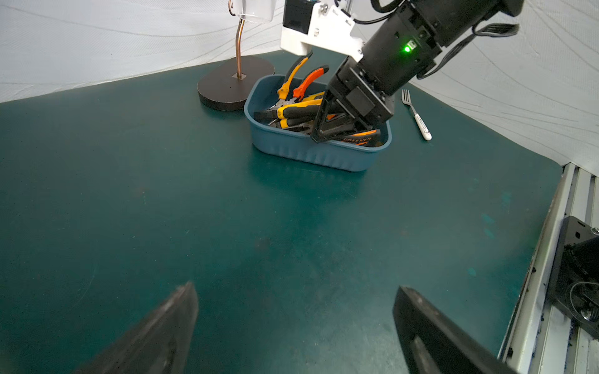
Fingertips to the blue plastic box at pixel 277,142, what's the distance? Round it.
around 27 cm

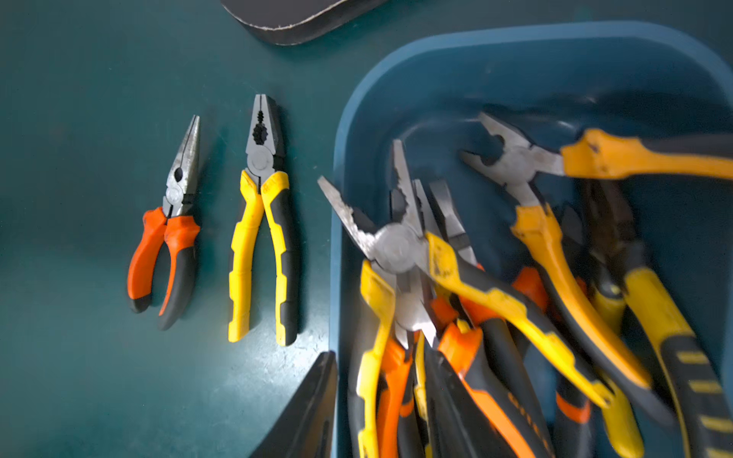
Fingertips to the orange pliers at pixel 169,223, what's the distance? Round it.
around 20 cm

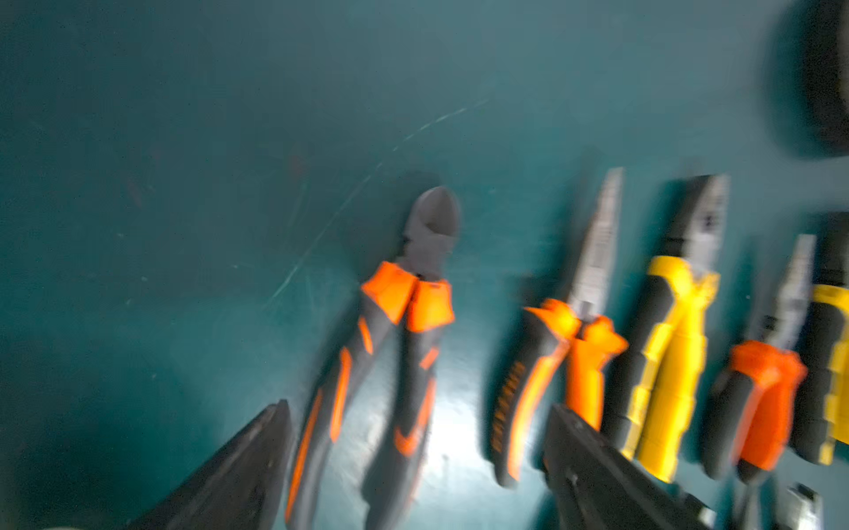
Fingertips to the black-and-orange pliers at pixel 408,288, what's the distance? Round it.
around 5 cm

